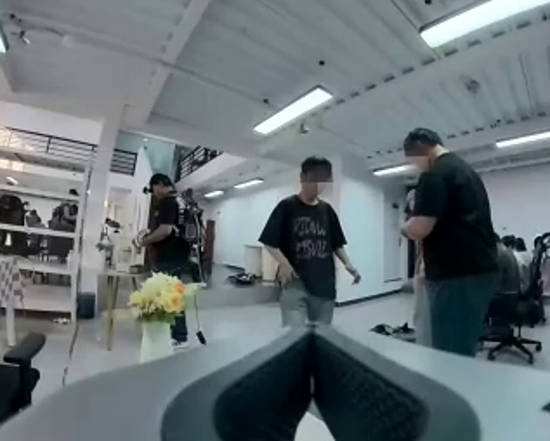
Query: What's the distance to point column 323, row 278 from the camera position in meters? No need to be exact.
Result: 1.6m
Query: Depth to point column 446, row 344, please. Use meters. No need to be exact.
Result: 1.1m
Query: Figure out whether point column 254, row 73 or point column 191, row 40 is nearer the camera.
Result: Point column 191, row 40
